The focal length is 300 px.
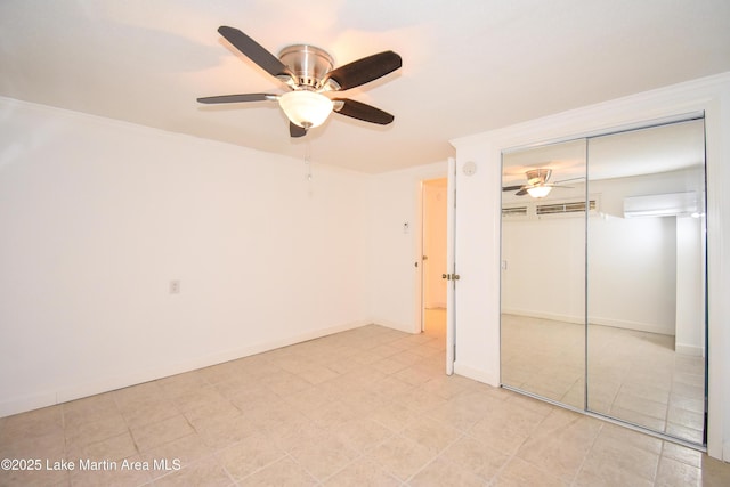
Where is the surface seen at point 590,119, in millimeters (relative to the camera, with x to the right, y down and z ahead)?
(1712, -945, 2299)

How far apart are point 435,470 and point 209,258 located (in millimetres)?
2753

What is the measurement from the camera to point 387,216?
4.56 m

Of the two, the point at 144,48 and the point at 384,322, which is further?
the point at 384,322

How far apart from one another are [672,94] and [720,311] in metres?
1.41

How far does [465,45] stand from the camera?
156 centimetres

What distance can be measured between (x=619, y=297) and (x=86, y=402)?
14.5 ft

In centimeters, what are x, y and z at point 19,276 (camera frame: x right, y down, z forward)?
(-260, 25, 228)

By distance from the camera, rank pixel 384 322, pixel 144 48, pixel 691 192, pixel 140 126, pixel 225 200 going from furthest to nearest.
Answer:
pixel 384 322 → pixel 225 200 → pixel 140 126 → pixel 691 192 → pixel 144 48

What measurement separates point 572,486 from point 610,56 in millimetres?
2340

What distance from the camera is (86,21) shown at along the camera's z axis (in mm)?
1402

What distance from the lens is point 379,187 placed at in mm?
4672

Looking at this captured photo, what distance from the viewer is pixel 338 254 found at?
4.38 m

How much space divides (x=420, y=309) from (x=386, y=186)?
1889 millimetres

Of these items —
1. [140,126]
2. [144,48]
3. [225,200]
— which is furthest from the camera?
[225,200]

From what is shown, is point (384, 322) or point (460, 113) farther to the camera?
point (384, 322)

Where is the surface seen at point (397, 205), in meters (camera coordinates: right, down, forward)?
(0.48, -0.55, 4.45)

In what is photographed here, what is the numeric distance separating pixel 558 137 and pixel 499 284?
4.35 ft

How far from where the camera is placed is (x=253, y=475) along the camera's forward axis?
171 centimetres

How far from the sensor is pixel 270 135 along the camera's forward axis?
9.71 feet

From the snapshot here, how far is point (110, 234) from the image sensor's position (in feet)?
8.61

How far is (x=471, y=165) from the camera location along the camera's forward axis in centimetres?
289

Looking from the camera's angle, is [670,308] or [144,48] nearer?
[144,48]
